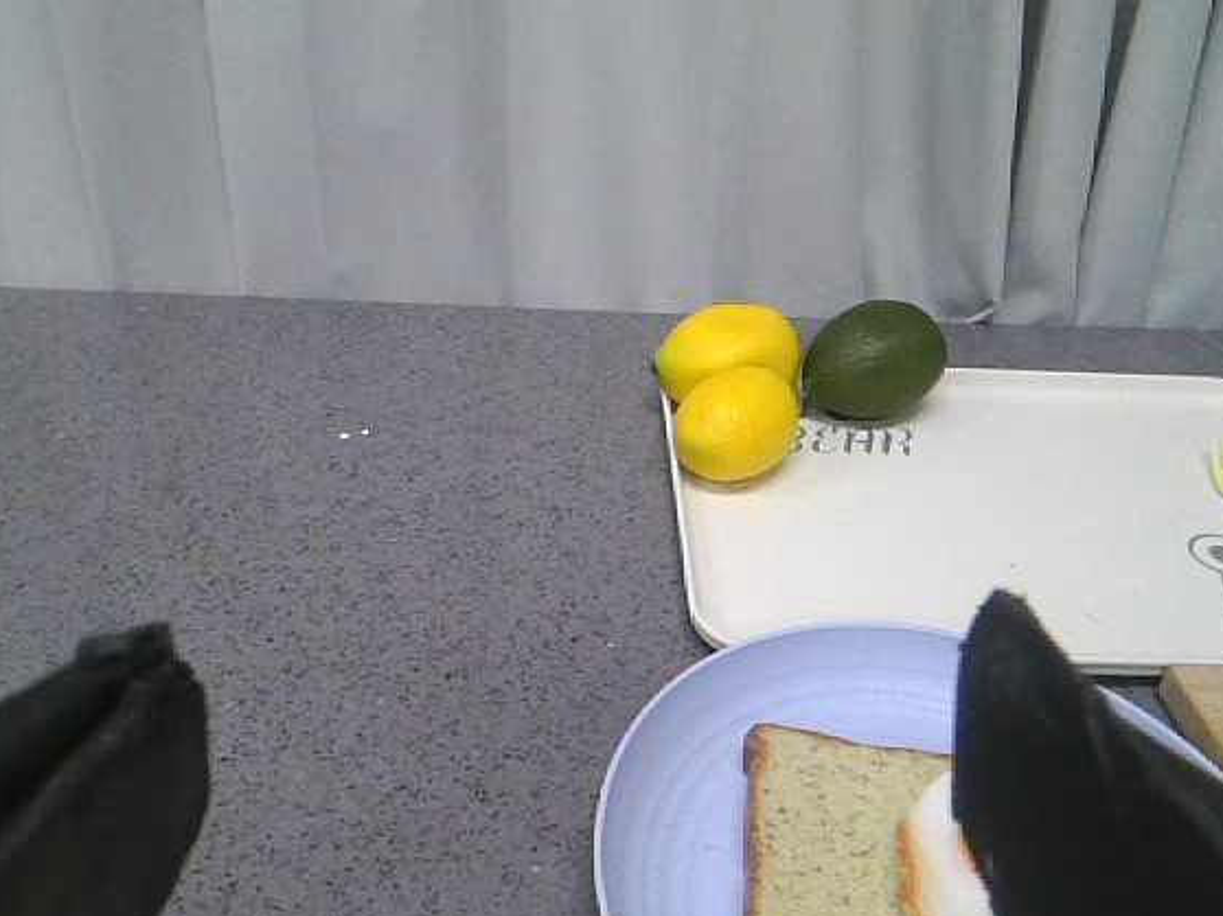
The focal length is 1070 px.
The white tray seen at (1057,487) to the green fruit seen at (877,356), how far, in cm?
12.0
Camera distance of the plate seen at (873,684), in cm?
42.7
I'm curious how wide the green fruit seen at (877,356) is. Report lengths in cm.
7.8
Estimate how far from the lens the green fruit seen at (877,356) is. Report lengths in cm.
59.6
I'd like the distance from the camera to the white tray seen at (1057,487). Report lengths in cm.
58.6
